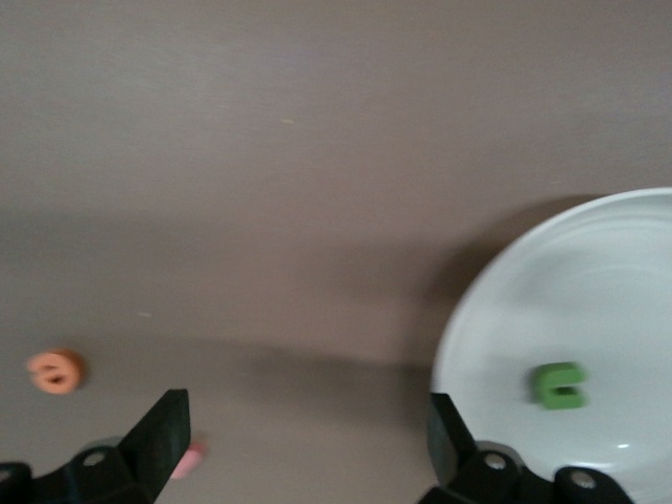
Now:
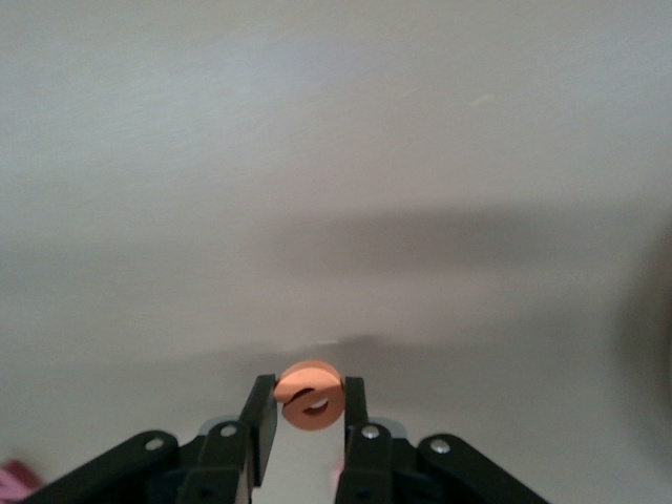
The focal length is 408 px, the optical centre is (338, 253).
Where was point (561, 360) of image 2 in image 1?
[335, 363]
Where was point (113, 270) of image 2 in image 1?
out of view
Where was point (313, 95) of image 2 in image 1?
[135, 96]
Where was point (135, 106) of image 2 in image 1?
out of view
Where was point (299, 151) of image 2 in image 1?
[120, 143]
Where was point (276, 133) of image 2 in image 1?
[102, 124]
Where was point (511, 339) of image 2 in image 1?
[292, 337]
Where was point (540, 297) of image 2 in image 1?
[319, 304]
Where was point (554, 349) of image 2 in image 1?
[330, 352]
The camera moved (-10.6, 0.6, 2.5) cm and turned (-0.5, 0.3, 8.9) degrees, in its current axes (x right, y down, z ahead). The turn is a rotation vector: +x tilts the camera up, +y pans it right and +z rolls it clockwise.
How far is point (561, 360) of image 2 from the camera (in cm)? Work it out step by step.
In image 1: (335, 363)
Lens distortion: small
With the camera's turn undone = (335, 363) rotated by (0.5, -0.3, -8.9) degrees = (350, 359)
Shift in x = 350 - 561 = -211 px
Pixels from centre = 350 - 338 = 12 px
Depth = (focal length * move right - pixels from centre * move ahead) / shift = (408 * (-10.6) - 12 * 2.5) / (-211) = (-4324.8 - 30) / (-211) = -4354.8 / (-211) = 20.6 cm
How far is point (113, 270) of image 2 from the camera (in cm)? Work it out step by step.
In image 1: out of view, so can't triangulate
Depth ≈ 20.0 cm
